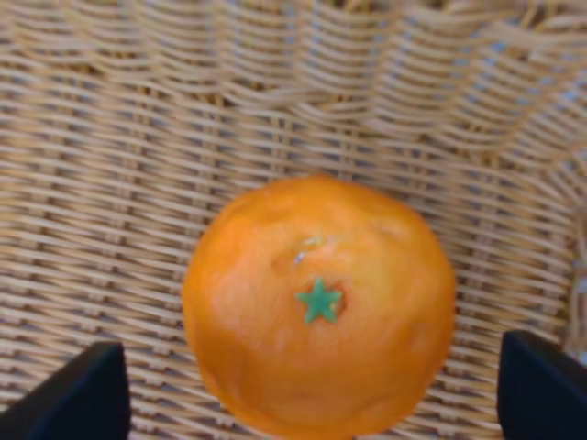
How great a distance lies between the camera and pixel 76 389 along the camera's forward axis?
3.67 inches

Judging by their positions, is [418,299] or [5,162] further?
[5,162]

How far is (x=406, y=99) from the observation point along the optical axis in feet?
0.575

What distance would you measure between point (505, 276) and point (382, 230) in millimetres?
72

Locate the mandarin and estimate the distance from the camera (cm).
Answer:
[321, 307], 13.2 cm

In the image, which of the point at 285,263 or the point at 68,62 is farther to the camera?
the point at 68,62

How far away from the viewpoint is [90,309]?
0.182m

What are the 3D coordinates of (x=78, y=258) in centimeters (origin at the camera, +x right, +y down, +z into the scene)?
(-7.0, 1.2, 18.3)

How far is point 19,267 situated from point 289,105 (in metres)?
0.102

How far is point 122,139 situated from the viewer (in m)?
0.185

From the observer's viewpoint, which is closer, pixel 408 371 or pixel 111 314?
pixel 408 371

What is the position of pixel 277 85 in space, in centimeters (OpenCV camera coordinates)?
(-0.6, -4.4, 18.0)

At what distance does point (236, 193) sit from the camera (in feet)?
0.609

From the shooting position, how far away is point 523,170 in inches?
7.51

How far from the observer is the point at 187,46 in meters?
0.172

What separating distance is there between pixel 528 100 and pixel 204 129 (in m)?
0.101

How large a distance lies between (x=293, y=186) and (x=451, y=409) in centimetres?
9.5

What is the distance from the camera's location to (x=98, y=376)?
0.099 meters
